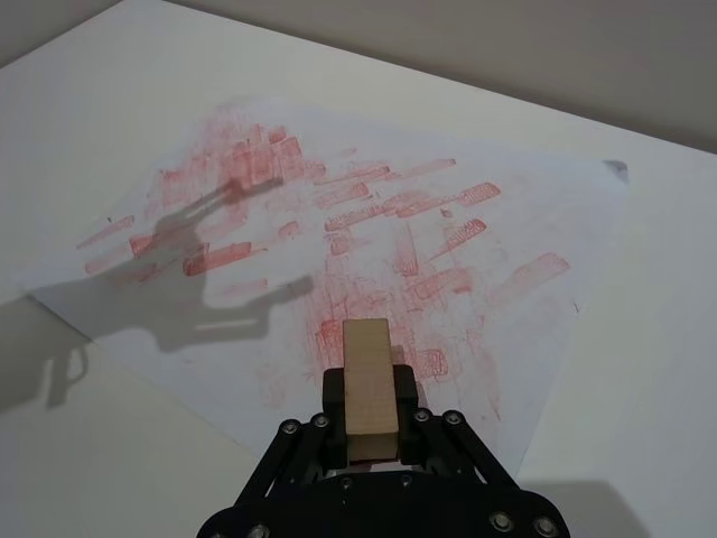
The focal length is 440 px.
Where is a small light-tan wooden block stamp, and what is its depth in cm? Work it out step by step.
Position in the image: (372, 417)
Edge pixels: (365, 320), (374, 459)
Apparent size = √((374 - 365)² + (459 - 320)²) = 139 px
Real size ≈ 5.0 cm
Depth = focal length · real size / apparent size = 440 · 5.0 / 139 = 15.8 cm
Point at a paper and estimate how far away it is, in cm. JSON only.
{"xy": [295, 221], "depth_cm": 24.2}
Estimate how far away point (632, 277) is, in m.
0.174
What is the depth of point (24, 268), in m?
0.282
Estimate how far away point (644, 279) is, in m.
0.172
